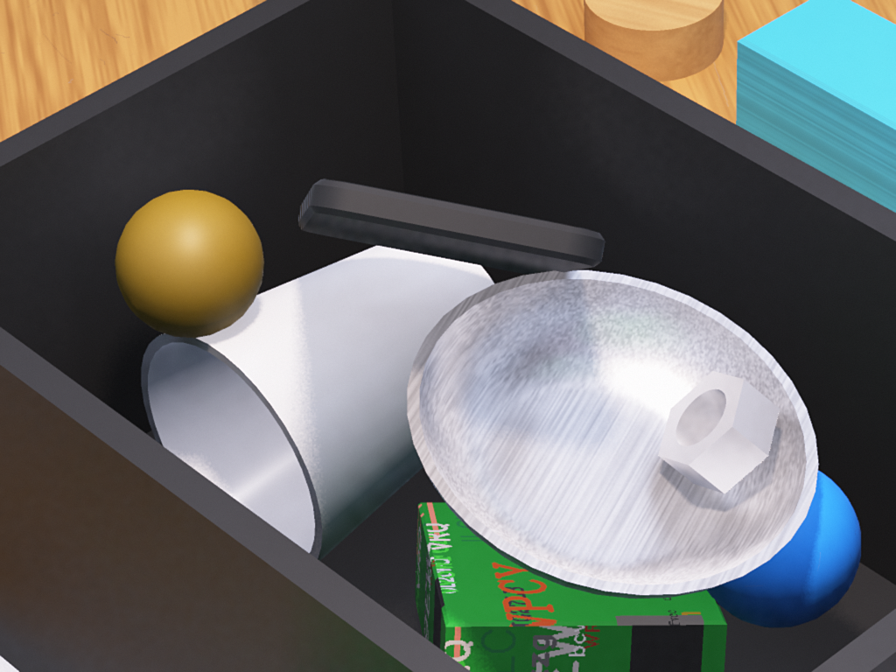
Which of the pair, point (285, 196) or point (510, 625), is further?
point (285, 196)

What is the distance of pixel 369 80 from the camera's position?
97.6 centimetres

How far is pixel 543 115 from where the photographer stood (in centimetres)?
93.6

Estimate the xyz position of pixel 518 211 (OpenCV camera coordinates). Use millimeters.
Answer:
(21, -37, 969)

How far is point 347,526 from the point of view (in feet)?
2.96

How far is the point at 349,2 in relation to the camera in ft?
3.13

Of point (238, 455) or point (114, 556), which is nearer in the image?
point (114, 556)

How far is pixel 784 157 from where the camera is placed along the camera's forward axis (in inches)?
34.42

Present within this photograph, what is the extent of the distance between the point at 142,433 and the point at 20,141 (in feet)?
0.42

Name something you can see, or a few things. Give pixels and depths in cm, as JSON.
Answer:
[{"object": "nut", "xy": [719, 431], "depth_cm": 81.2}, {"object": "bowl", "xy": [585, 429], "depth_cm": 83.7}]

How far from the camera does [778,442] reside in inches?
32.68

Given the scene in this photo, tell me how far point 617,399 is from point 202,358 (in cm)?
14.4

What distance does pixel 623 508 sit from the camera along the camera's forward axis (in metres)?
0.82

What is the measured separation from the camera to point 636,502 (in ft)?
2.70

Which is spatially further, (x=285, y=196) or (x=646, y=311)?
(x=285, y=196)

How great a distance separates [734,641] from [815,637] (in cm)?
2.2

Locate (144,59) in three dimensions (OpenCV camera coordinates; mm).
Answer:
(-104, -95, 1139)

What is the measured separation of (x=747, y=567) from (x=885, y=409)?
0.11 metres
